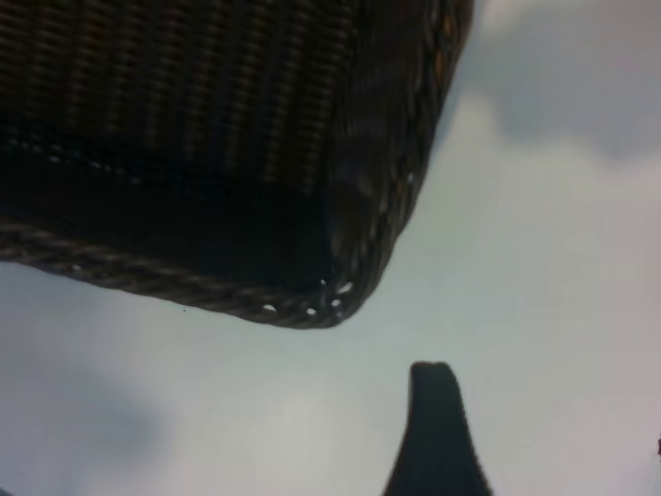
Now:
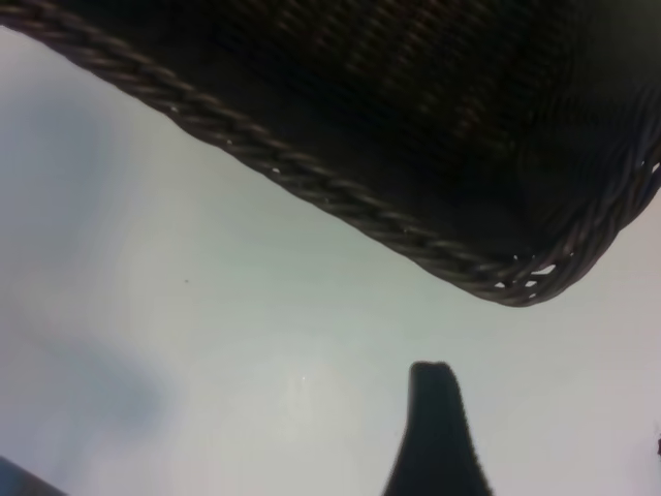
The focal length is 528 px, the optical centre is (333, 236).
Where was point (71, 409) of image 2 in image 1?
[69, 436]
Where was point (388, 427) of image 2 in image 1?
[388, 453]
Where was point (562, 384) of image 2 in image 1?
[560, 409]
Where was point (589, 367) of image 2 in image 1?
[587, 391]
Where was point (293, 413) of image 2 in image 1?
[292, 440]
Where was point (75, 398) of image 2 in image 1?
[73, 425]
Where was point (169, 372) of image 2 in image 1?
[168, 398]
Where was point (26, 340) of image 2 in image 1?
[24, 366]
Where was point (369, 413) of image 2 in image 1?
[368, 439]
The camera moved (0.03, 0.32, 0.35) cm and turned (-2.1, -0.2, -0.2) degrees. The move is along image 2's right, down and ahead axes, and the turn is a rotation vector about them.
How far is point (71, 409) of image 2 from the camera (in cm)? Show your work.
Match in image 1: (69, 436)
Lens distortion: small
Without the rotation = (69, 436) rotated by (2.1, 0.2, 0.2) degrees = (74, 413)
Disparity in y = 413 - 409 = 4 px, too small to triangulate
Depth ≈ 34.0 cm
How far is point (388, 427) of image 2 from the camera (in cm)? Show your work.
Match in image 1: (388, 453)
Lens distortion: small
Without the rotation = (388, 453) rotated by (2.1, 0.2, 0.2) degrees = (388, 431)
Disparity in y = 431 - 427 = 4 px, too small to triangulate
Depth ≈ 31.7 cm
